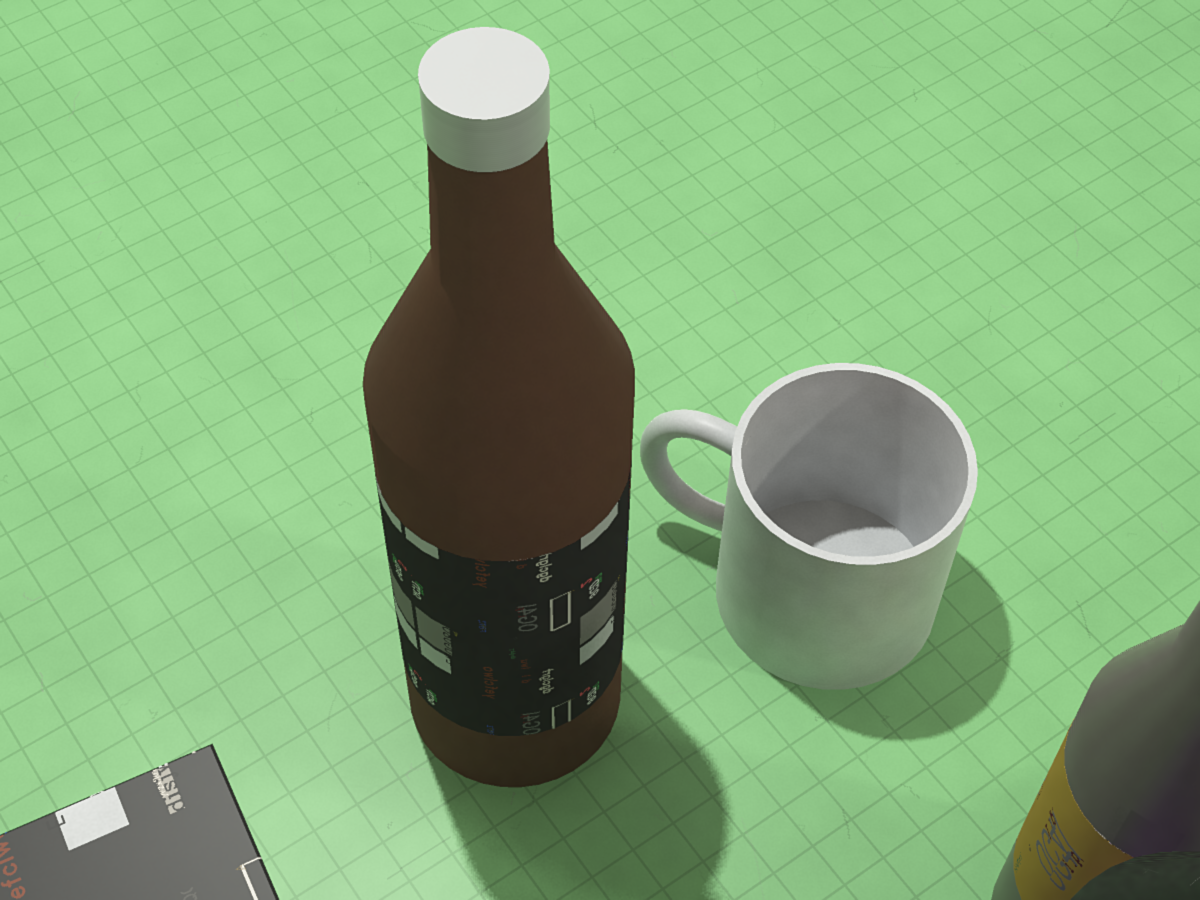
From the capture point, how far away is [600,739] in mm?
658

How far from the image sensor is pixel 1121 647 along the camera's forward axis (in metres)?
0.689

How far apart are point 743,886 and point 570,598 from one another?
5.50 inches

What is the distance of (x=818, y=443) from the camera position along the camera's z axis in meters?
0.688

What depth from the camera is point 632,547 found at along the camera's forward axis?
711 millimetres

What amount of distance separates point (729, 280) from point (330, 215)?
0.173 meters

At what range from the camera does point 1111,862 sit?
1.734ft

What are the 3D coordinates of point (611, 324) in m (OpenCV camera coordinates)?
(0.003, -0.035, 0.517)

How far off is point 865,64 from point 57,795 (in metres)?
0.479

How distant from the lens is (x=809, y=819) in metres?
0.648

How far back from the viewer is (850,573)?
2.007ft

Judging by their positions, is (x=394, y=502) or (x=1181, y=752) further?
(x=394, y=502)

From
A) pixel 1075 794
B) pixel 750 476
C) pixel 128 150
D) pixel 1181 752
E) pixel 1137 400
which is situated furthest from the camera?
pixel 128 150

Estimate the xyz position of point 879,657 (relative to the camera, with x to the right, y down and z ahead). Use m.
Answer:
(0.099, 0.073, 0.663)

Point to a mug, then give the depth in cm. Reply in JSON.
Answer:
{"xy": [832, 494], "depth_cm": 71.6}

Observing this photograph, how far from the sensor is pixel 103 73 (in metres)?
0.853

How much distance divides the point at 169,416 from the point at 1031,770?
14.00 inches

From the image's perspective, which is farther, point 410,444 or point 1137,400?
point 1137,400
